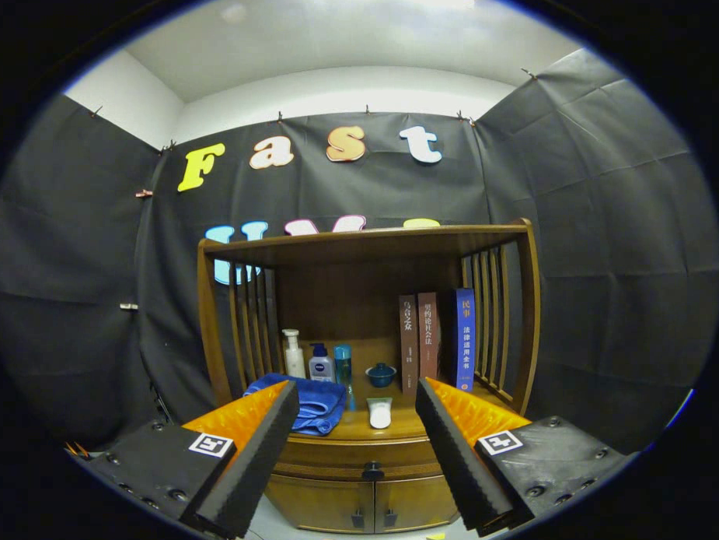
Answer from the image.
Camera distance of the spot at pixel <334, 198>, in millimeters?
1024

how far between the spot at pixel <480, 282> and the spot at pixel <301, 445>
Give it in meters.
0.557

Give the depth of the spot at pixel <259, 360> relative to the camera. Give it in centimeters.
53.5

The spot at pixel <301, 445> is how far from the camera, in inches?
13.1

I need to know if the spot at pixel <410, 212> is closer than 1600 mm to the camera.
yes

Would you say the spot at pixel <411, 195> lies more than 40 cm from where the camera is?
yes

